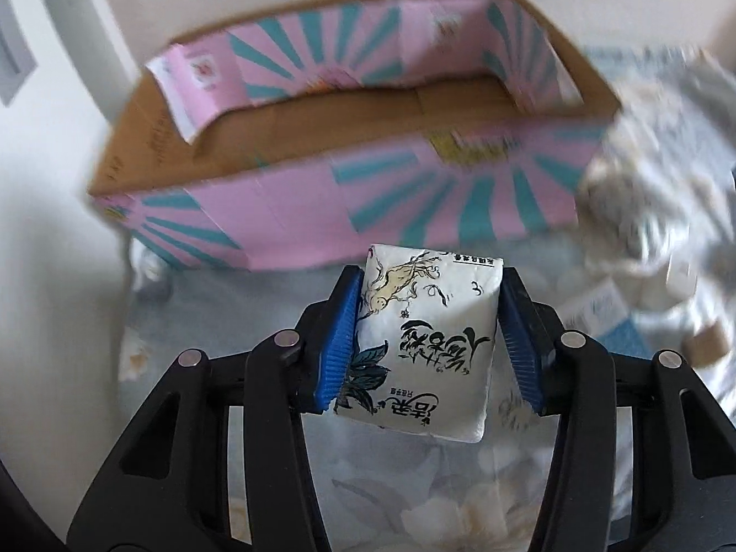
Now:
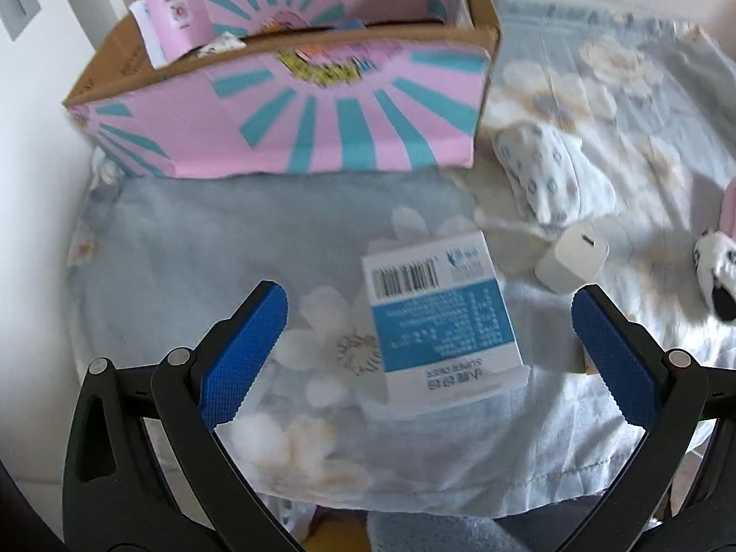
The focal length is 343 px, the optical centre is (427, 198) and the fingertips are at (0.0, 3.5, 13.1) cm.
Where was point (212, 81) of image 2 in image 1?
[335, 168]
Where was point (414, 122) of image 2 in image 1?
[535, 191]
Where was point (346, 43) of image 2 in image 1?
[500, 126]
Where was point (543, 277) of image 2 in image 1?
[653, 306]
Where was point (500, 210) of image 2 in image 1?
[603, 256]
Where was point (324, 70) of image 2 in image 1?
[473, 153]
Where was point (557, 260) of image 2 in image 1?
[666, 290]
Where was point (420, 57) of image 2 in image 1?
[562, 134]
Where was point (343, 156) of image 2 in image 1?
[459, 230]
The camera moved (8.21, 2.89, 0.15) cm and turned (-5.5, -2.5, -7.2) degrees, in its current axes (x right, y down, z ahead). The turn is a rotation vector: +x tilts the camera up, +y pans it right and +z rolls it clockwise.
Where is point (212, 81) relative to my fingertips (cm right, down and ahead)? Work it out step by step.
Match in image 1: (335, 168)
Lens distortion: too large to triangulate
Estimated depth ≈ 14.5 cm
Right of the camera ≈ -11.2 cm
Down from the camera ≈ -6.1 cm
Offset = (right, down, depth) - fingertips = (-11.2, -6.1, 14.5) - (0.0, 3.5, 13.1) = (-11.2, -9.6, 1.4) cm
Would closing now pinch that exact spot? no
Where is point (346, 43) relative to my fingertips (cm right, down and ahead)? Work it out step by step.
Match in image 1: (500, 126)
Lens distortion: significant, but it mostly cancels in the depth
Corrected for the turn = (500, 126) rotated by (5.5, 2.5, 7.2) degrees = (529, 101)
Parallax in x = 529 - 346 = 183 px
Pixels from centre = 529 - 427 = 102 px
Depth = (focal length · move right - pixels from centre · move ahead) / parallax = (343 · 8.21 - 102 · 0.15) / 183 = (2816.03 - 15.3) / 183 = 2800.73 / 183 = 15.3 cm
Right of the camera ≈ -4.0 cm
Down from the camera ≈ -7.6 cm
Offset = (right, down, depth) - fingertips = (-4.0, -7.6, 15.3) - (0.0, 3.5, 13.1) = (-4.0, -11.1, 2.2) cm
Would closing now pinch that exact spot? no
